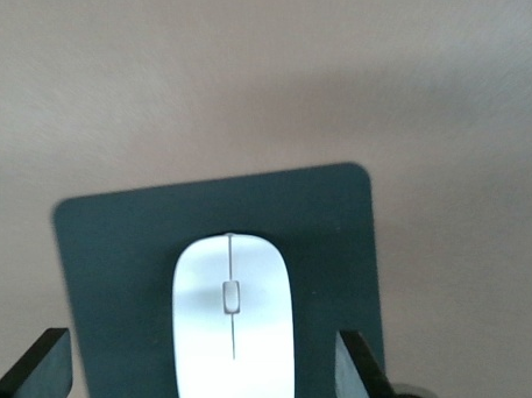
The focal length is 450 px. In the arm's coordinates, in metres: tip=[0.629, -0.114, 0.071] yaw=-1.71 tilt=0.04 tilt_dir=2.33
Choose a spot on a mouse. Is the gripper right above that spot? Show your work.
Mouse: pixel (235, 347)
Where the gripper would land: (213, 302)
Offset right in the image ≈ 0.010 m
Offset up in the image ≈ -0.023 m
Image right, in the arm's axes = (cos(yaw), sin(yaw)) = (cos(-1.71), sin(-1.71)) = (-0.139, -0.990)
Image up, in the arm's axes = (-sin(yaw), cos(yaw)) = (0.990, -0.139)
Move = offset right × image right + offset up × image up = 0.010 × (-0.139, -0.990) + (-0.023) × (0.990, -0.139) = (-0.024, -0.007) m
New position = tip + move = (0.629, -0.114) + (-0.024, -0.007) = (0.605, -0.121) m
Distance to move = √((-0.024)² + (-0.007)²) = 0.025 m
Lined up (within 0.02 m)? 0.025 ≥ 0.02, so no
